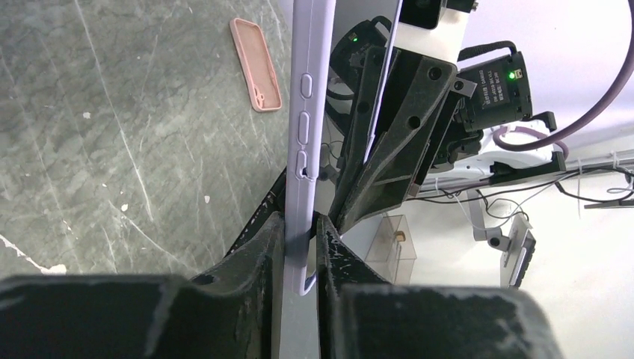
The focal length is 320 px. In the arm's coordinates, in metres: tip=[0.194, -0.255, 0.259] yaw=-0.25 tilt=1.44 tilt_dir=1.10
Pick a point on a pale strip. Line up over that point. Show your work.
Pale strip: pixel (383, 75)
Spot straight below the gripper: (58, 263)
Offset right in the image ~ 0.038 m
Offset up in the image ~ 0.101 m
Image right, in the arm's axes = (cos(yaw), sin(yaw)) = (cos(-0.25), sin(-0.25)) = (0.969, -0.247)
Image up, in the arm's axes = (-sin(yaw), cos(yaw)) = (0.247, 0.969)
Move = offset right * image right + offset up * image up = 0.038 * (0.969, -0.247) + 0.101 * (0.247, 0.969) = (0.062, 0.088) m
New position = tip + move = (0.194, -0.255) + (0.062, 0.088) = (0.256, -0.167) m
Length of the move = sqrt(0.062**2 + 0.088**2) = 0.108 m
Lined up to begin with (within 0.02 m)? 0.108 >= 0.02, so no
